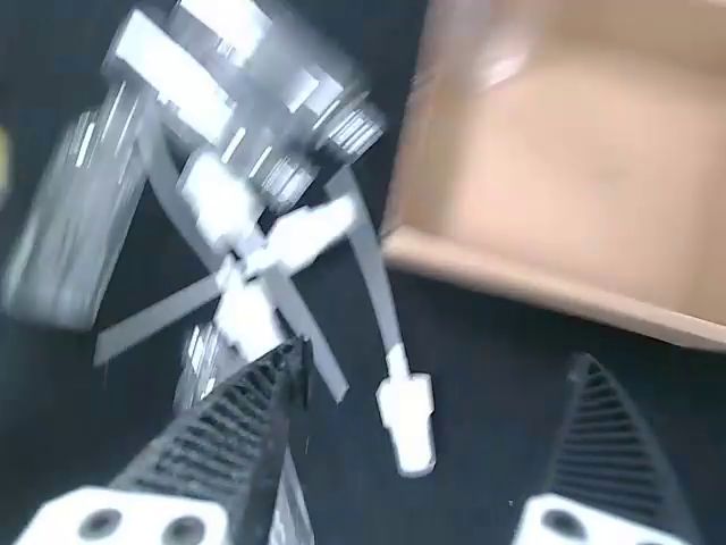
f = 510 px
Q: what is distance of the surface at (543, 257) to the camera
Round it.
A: 0.26 m
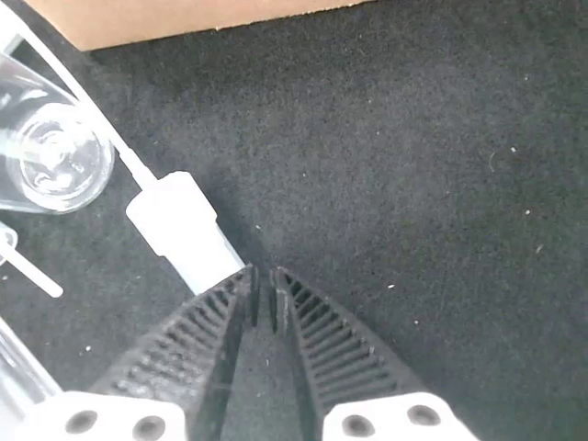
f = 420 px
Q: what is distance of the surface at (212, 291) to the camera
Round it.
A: 0.12 m
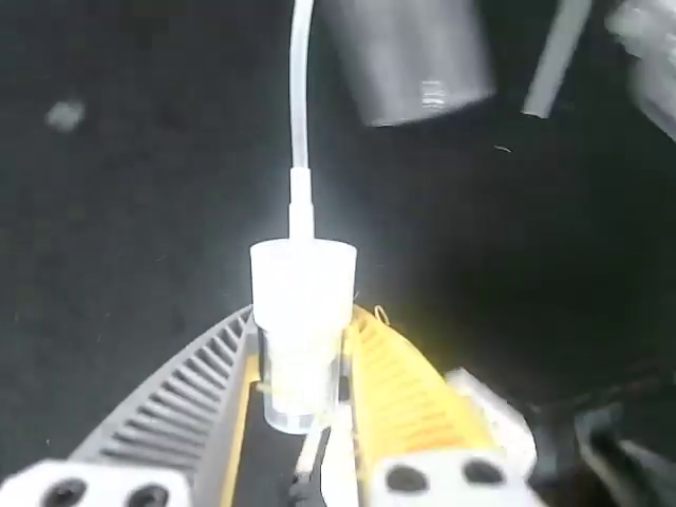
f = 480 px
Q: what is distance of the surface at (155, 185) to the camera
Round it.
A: 0.21 m
